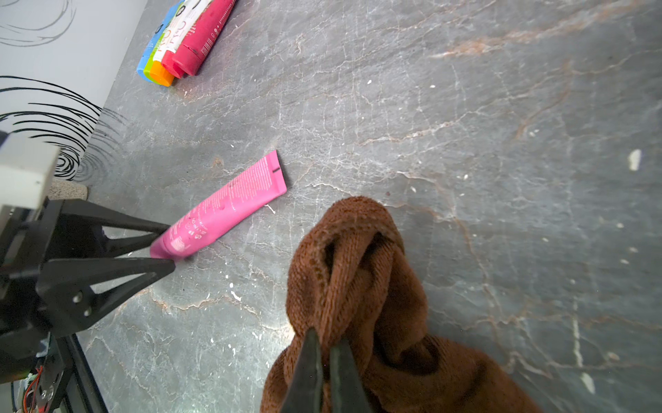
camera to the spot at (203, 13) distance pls Roughly 301 millimetres
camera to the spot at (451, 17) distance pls Roughly 156 millimetres
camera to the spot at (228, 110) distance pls Roughly 263 millimetres
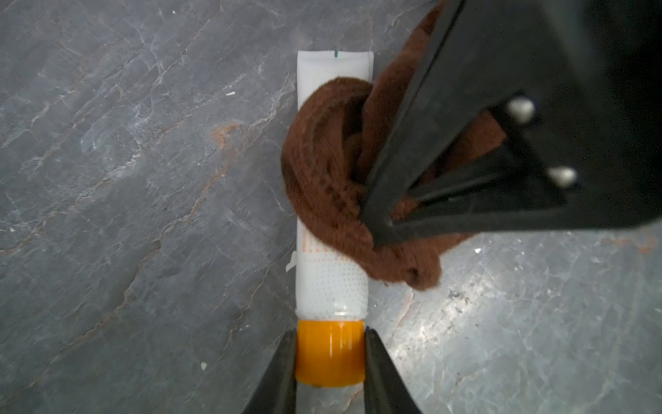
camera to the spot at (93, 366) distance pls Roughly 115 millimetres
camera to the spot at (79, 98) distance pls Roughly 143 millimetres
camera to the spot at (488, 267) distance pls Roughly 131 millimetres
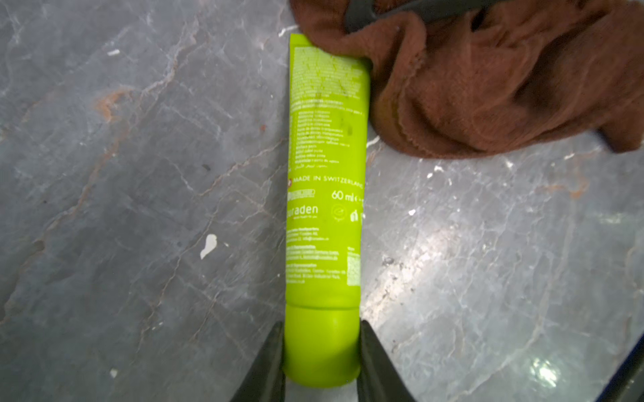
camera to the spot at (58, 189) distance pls Roughly 107 millimetres
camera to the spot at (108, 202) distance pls Roughly 108 millimetres
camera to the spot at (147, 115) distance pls Roughly 114 millimetres
